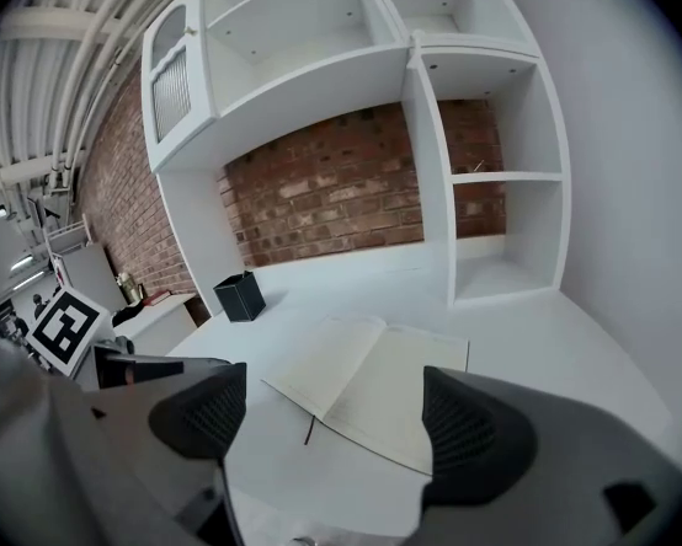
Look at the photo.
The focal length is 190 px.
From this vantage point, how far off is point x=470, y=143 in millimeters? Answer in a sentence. Point x=470, y=143 lies at roughly 454 mm from the camera.
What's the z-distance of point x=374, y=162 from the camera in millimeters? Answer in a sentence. Relative to the camera, point x=374, y=162 sits at a depth of 549 mm.
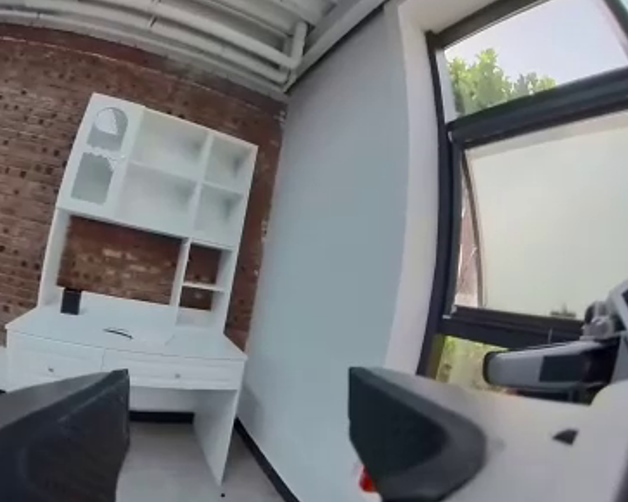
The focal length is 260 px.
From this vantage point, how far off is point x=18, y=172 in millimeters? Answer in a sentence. Point x=18, y=172 lies at roughly 869 mm from the camera.
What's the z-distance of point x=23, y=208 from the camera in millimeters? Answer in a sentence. Relative to the camera, point x=23, y=208 sits at a depth of 907 mm.
